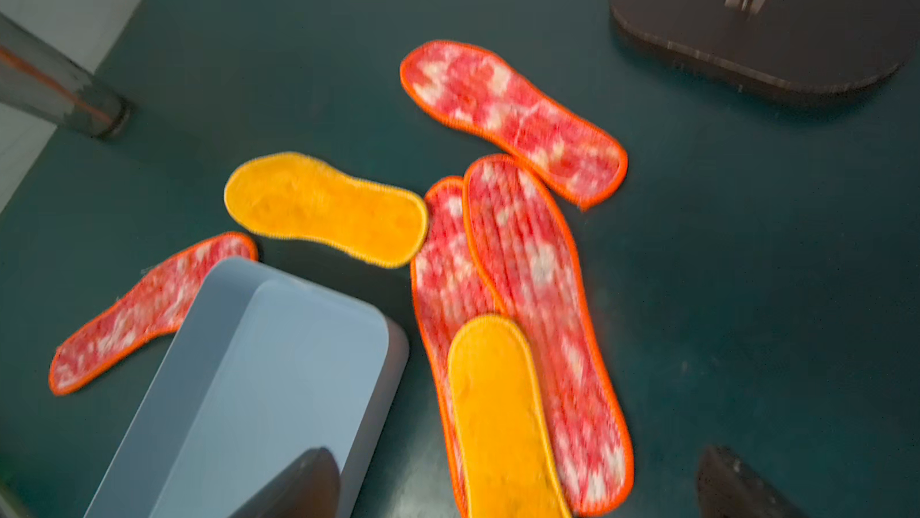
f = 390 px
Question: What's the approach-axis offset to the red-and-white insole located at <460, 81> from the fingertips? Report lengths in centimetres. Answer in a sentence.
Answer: Counting only the direction the gripper points, the red-and-white insole located at <460, 81> is ahead of the jaw tips by 32.9cm.

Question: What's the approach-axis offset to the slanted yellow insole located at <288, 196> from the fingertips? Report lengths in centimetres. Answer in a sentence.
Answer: Counting only the direction the gripper points, the slanted yellow insole located at <288, 196> is ahead of the jaw tips by 29.1cm.

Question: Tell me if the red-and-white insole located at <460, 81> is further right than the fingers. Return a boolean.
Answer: false

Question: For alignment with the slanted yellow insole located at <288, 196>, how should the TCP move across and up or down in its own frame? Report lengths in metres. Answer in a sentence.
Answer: To center the slanted yellow insole located at <288, 196> on the tool axis, the gripper moves 0.214m left and 0.030m down.

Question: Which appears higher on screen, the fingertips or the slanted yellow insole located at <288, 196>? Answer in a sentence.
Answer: In the shot, the slanted yellow insole located at <288, 196> appears higher than the fingertips.

